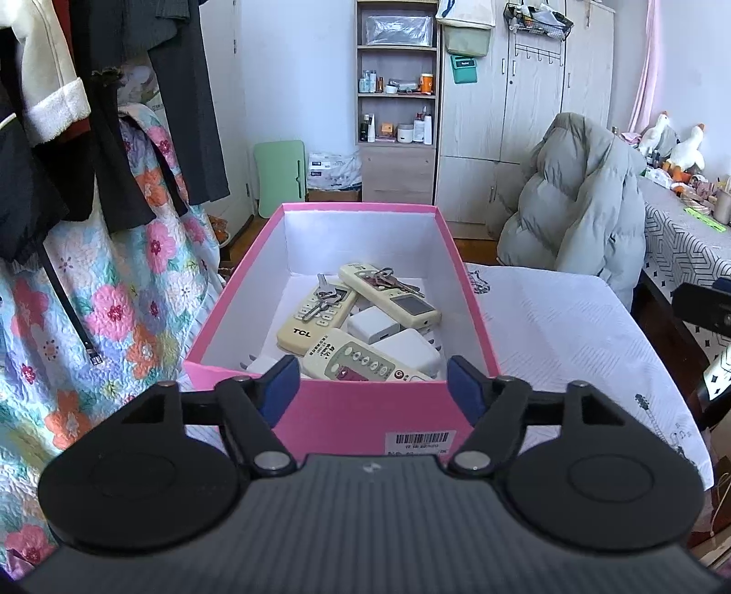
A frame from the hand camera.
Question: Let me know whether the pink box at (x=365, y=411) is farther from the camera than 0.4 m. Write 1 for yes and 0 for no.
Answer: 0

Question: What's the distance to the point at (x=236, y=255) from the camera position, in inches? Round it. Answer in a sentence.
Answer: Seen from the camera, the point at (x=236, y=255) lies at a depth of 80 in.

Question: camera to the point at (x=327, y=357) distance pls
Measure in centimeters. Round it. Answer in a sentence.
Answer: From the lens, the point at (x=327, y=357) is about 30 cm away.

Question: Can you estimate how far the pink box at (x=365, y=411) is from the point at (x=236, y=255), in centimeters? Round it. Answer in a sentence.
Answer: The distance from the point at (x=236, y=255) to the pink box at (x=365, y=411) is 203 cm.

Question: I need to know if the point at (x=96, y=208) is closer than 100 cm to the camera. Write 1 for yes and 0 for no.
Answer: 1

